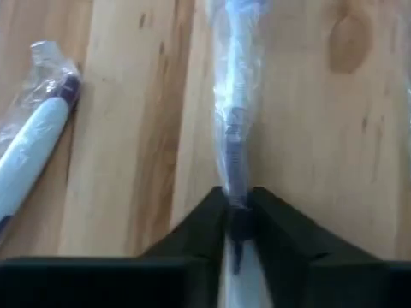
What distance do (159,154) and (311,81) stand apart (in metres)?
0.046

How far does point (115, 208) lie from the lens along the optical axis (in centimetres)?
8.1

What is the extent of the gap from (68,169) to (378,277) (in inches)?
3.03

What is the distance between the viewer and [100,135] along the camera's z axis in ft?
0.271

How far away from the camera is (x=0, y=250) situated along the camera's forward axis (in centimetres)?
7.8

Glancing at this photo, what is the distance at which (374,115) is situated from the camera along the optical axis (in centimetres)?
7.2

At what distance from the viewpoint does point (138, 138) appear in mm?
82

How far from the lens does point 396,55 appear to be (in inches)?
2.83

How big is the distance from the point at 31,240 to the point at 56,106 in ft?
0.129

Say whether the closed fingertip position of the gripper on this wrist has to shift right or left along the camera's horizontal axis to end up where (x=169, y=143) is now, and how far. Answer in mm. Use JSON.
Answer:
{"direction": "left", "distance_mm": 23}

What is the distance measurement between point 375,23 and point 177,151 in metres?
0.067

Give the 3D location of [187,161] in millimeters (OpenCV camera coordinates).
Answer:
(-5, 2, 75)

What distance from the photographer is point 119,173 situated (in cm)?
8.2

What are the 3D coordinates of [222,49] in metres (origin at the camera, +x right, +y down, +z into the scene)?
(0.005, -0.029, 0.076)

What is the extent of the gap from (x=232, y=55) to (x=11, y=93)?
6.5cm

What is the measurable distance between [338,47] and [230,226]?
0.057 meters

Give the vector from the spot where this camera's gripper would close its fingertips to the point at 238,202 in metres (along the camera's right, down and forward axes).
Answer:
(-0.005, -0.007, -0.035)

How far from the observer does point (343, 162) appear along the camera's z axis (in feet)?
0.237

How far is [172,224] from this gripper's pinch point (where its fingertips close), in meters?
0.040

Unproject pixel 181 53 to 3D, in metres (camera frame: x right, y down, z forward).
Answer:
(-0.007, -0.028, 0.077)

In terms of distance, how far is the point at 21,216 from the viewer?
0.079m
